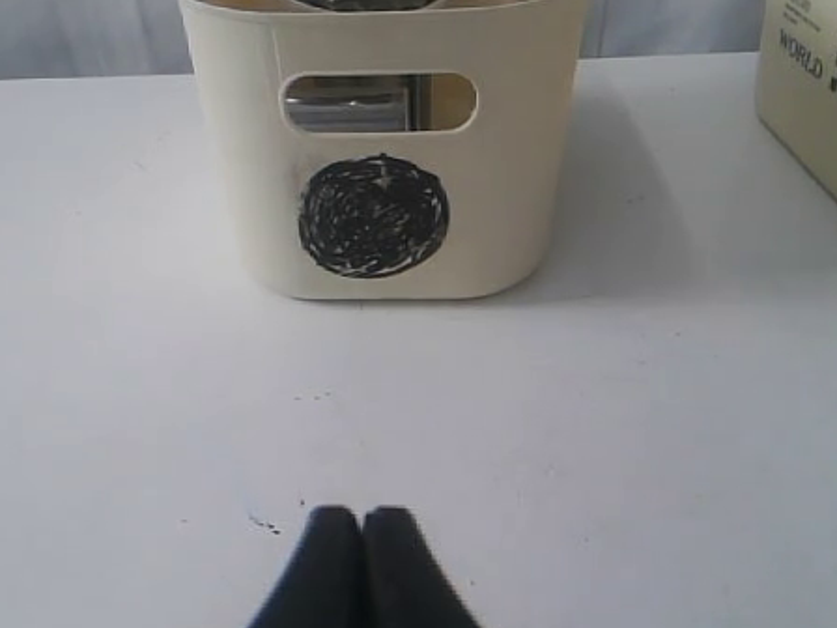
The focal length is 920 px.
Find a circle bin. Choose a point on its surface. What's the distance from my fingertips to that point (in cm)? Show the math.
Where the fingertips would meet: at (361, 574), depth ≈ 12.0 cm
Circle bin: at (436, 212), depth ≈ 40.5 cm
Forward = object depth - fingertip depth = 40.5 - 12.0 = 28.5 cm
Right of the fingertips ≈ 3.7 cm
Down from the fingertips ≈ -8.3 cm
Total distance = sqrt(forward^2 + right^2 + down^2) = sqrt(28.5^2 + 3.7^2 + (-8.3)^2) = 29.9 cm
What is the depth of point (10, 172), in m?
0.579
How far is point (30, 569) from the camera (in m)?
0.317
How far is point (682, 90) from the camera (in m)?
0.635
